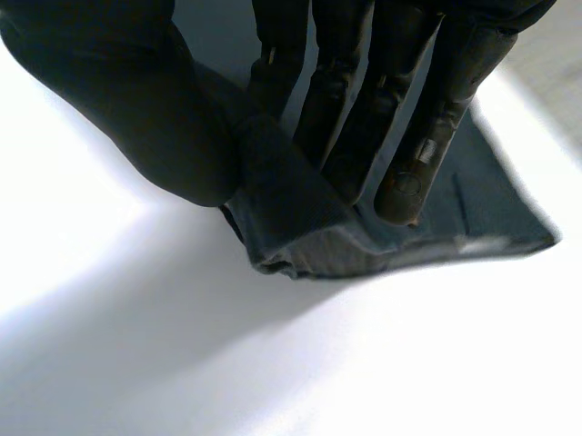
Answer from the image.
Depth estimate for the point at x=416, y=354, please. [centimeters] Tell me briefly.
From the lens, the point at x=416, y=354 is about 23.5 centimeters away.
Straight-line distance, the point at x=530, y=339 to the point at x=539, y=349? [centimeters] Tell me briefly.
Measured in 3D, the distance from the point at x=530, y=339 to the point at x=539, y=349 is 1.1 centimeters.
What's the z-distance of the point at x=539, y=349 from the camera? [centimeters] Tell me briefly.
The point at x=539, y=349 appears at a camera distance of 30.3 centimeters.
